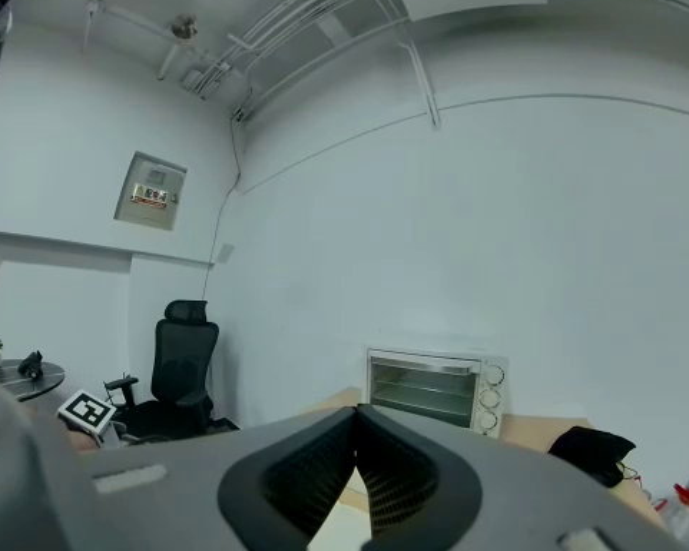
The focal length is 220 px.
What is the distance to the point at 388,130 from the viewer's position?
1.06m

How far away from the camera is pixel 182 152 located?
4.936 ft

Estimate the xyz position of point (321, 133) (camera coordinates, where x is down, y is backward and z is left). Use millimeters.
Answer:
(-958, -1356, 162)

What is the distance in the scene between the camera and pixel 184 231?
1526mm

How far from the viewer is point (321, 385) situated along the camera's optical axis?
1.04 m

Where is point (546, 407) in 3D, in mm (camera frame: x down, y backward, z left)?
(445, -492, -710)

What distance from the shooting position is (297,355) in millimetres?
1163

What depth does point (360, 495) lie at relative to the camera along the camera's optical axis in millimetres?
293

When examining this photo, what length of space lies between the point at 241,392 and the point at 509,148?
2194 mm

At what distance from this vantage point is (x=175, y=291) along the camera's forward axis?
1468mm

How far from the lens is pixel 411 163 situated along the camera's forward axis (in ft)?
3.12

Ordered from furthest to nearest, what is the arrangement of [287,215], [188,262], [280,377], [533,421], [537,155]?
[188,262] > [287,215] > [280,377] > [537,155] > [533,421]

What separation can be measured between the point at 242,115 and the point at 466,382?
2688 millimetres

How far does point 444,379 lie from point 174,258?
192.0cm

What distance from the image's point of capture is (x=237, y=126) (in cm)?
188.1

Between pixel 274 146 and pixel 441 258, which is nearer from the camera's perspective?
pixel 441 258

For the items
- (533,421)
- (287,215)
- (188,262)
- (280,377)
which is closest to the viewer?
(533,421)

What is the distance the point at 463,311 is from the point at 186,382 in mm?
1625

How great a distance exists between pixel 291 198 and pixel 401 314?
3.401 ft

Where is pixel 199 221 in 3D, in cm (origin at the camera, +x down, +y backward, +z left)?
(-46.9, -162.4, 118.9)

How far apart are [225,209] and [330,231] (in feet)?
3.90

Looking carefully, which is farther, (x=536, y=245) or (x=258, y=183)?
(x=258, y=183)

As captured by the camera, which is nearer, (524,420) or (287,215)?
(524,420)
